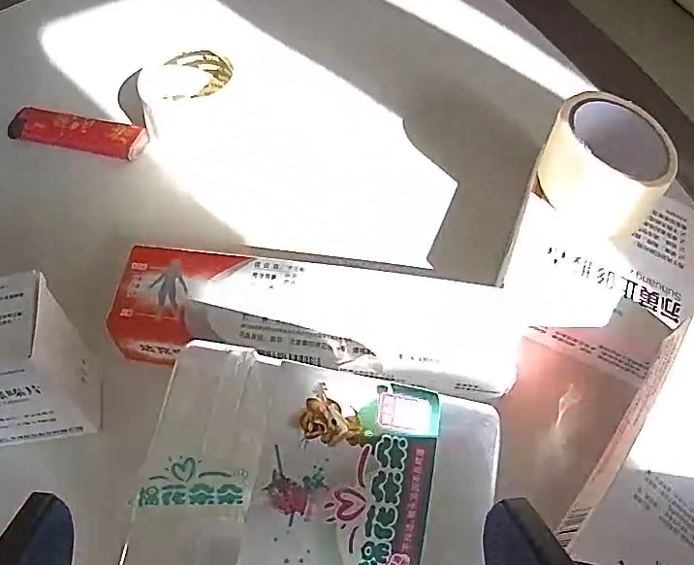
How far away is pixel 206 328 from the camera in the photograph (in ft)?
0.621

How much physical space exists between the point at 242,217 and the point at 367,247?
0.172ft

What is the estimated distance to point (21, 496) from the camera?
0.175 meters

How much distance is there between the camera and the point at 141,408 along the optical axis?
196mm

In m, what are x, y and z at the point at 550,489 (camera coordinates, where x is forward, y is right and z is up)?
(0.185, 0.070, -0.068)

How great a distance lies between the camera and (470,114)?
279 millimetres

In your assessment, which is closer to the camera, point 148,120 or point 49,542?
point 49,542

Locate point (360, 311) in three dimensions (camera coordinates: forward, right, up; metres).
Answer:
(0.194, 0.004, -0.009)

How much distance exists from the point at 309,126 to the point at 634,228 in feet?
0.488

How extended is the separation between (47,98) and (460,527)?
28.9cm

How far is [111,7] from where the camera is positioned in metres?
0.328

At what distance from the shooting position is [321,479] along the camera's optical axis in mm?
127

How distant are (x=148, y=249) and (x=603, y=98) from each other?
180mm

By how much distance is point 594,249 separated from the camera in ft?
0.678

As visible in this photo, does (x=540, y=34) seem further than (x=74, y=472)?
Yes

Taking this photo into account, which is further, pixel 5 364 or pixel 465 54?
pixel 465 54

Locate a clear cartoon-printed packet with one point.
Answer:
(315, 513)

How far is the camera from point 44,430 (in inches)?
7.08
